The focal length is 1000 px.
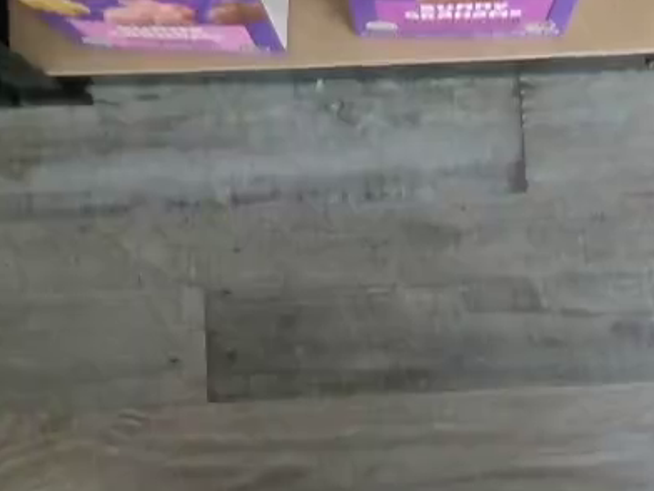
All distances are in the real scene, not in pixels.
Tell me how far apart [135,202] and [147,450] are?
18.2 centimetres

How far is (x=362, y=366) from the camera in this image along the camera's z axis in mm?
728

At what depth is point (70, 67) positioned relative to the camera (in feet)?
2.288

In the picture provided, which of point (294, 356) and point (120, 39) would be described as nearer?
point (120, 39)

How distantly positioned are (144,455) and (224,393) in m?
0.073

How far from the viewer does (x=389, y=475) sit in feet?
2.357

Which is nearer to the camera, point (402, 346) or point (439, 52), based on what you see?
point (439, 52)

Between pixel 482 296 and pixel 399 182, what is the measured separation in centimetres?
10.4

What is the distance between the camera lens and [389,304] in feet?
2.398

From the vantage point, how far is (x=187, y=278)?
0.748 m

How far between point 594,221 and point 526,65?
12.5 cm

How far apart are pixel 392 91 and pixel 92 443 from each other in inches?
13.38

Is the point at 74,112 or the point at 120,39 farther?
the point at 74,112

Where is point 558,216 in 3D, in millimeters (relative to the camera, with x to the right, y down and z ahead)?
(168, -21, 726)

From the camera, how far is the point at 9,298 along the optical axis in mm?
760

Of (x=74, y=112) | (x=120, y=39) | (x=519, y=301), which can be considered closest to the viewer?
(x=120, y=39)

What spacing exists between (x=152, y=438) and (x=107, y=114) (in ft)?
0.798

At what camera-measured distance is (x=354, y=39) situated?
682 mm

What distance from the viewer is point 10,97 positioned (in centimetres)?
75.6

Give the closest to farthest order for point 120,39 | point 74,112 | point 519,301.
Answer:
1. point 120,39
2. point 519,301
3. point 74,112

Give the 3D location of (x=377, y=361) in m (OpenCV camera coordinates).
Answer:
(0.037, 0.084, 0.727)

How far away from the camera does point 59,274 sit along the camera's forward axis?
75.8cm

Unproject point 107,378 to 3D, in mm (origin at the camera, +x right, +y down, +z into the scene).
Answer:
(-161, 97, 747)
